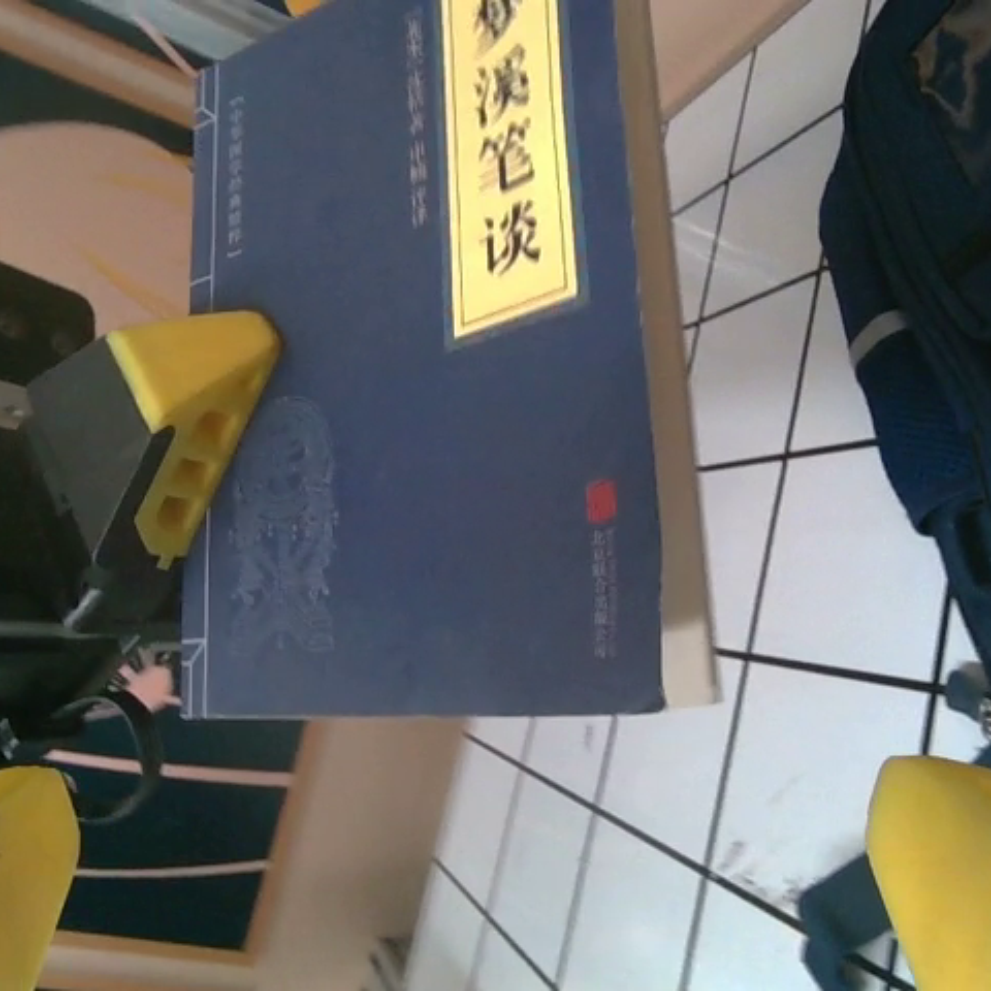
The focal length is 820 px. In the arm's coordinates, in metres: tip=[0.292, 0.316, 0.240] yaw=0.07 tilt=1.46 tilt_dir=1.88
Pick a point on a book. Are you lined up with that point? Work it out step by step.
Book: at (455, 521)
Where the gripper would land if it went straight down: right of the image
Gap right in the image ~ -0.023 m
Gap up in the image ~ 0.075 m
Image right, in the arm's axes = (cos(yaw), sin(yaw)) = (cos(0.07), sin(0.07)) = (0.998, 0.070)
Image up, in the arm's axes = (-sin(yaw), cos(yaw)) = (-0.070, 0.998)
Move = gap right * image right + gap up * image up = -0.023 * (0.998, 0.070) + 0.075 * (-0.070, 0.998) = (-0.028, 0.073) m
Goal = tip + move = (0.292, 0.316) + (-0.028, 0.073) = (0.264, 0.389) m
Length of the move = sqrt((-0.028)**2 + 0.073**2) = 0.078 m
Lined up (within 0.02 m)? 0.078 >= 0.02, so no
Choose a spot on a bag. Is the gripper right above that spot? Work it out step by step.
Bag: at (969, 197)
Where the gripper would land if it went straight down: right of the image
Gap right in the image ~ 0.058 m (as if seen from straight overhead; perspective puts the point's pixel left of the landing spot)
Gap up in the image ~ 0.218 m
Image right, in the arm's axes = (cos(yaw), sin(yaw)) = (cos(0.07), sin(0.07)) = (0.998, 0.070)
Image up, in the arm's axes = (-sin(yaw), cos(yaw)) = (-0.070, 0.998)
Move = gap right * image right + gap up * image up = 0.058 * (0.998, 0.070) + 0.218 * (-0.070, 0.998) = (0.043, 0.222) m
Goal = tip + move = (0.292, 0.316) + (0.043, 0.222) = (0.335, 0.538) m
Length of the move = sqrt(0.043**2 + 0.222**2) = 0.226 m
Lined up (within 0.02 m)? 0.226 >= 0.02, so no
